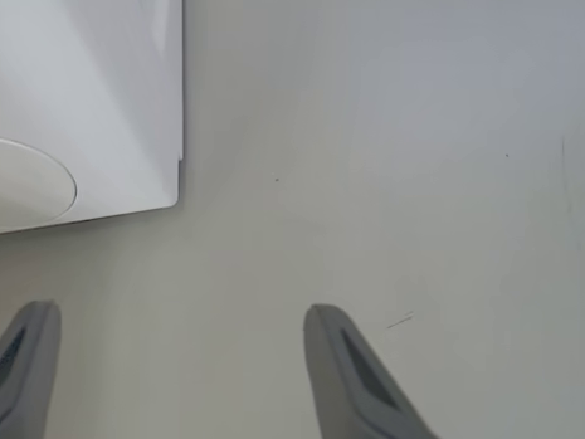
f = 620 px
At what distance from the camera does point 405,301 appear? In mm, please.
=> 363 mm
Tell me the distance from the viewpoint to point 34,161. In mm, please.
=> 334 mm
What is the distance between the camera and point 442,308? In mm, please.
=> 359 mm
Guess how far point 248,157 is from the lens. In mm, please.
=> 423 mm
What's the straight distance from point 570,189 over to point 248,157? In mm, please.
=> 189 mm
